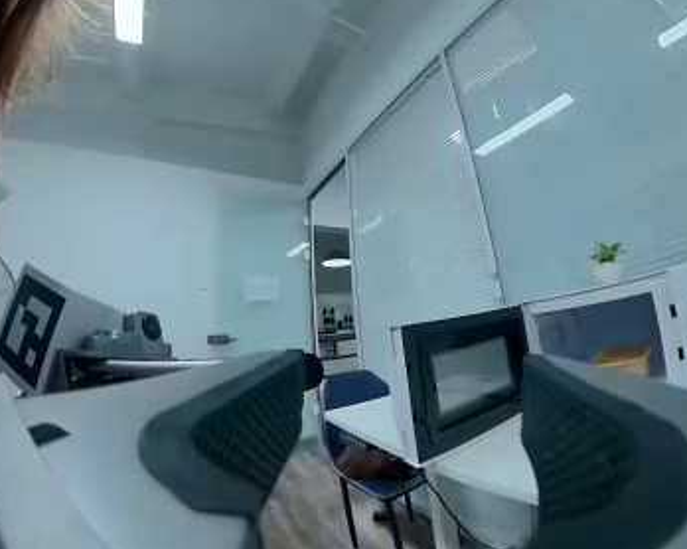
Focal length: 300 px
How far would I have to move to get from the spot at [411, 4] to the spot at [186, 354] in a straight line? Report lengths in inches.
Straight line: 118.8 in.
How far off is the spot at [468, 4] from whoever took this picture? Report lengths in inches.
Roughly 39.7 in.
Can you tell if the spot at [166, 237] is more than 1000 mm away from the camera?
yes
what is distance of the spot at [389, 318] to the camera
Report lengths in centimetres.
I'd estimate 167.2 cm.
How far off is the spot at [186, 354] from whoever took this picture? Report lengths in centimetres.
The depth is 230.0 cm.
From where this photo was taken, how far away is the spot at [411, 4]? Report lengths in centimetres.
141.2 cm or so.
